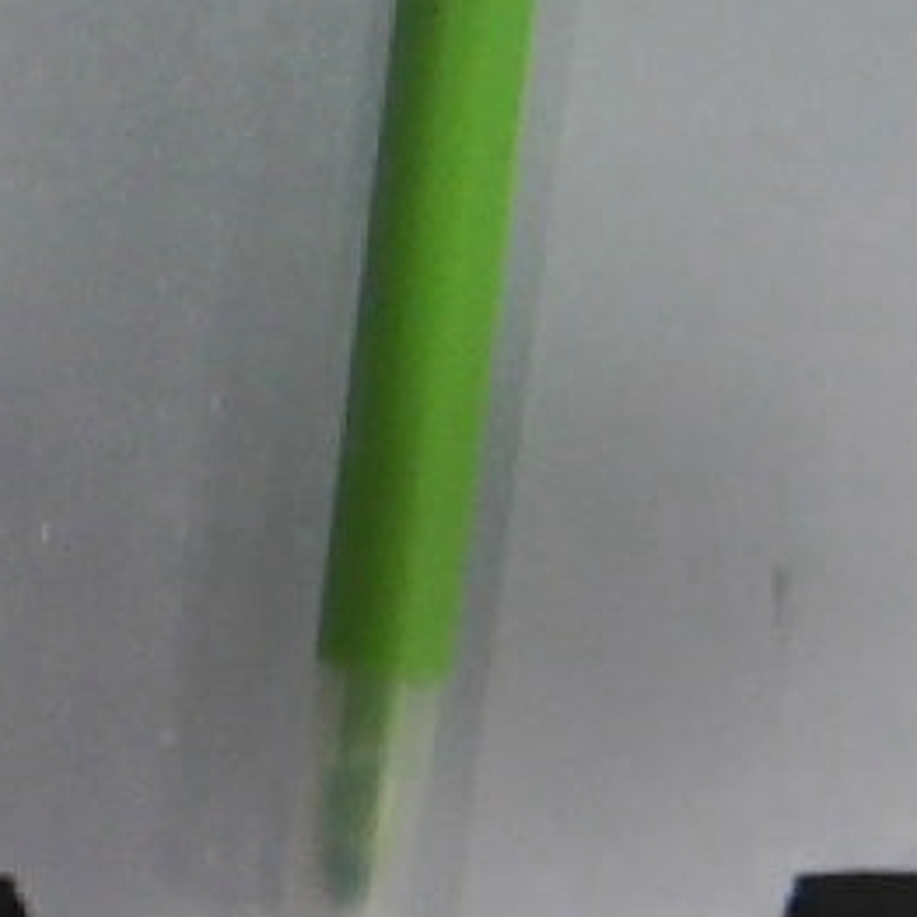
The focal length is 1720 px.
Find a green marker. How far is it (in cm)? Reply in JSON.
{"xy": [435, 253], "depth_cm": 19.9}
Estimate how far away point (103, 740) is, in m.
0.210
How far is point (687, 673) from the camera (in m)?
0.208
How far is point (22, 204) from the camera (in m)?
0.211
